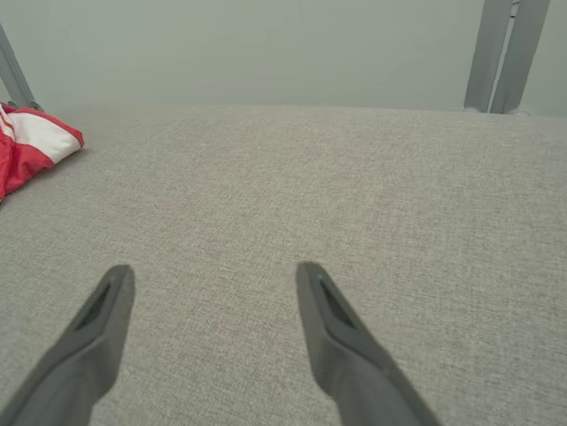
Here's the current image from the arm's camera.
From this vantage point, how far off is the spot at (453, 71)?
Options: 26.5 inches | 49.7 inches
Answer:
26.5 inches
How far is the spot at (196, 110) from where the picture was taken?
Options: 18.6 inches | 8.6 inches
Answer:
18.6 inches
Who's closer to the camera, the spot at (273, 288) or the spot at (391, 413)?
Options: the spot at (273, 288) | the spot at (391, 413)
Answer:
the spot at (391, 413)
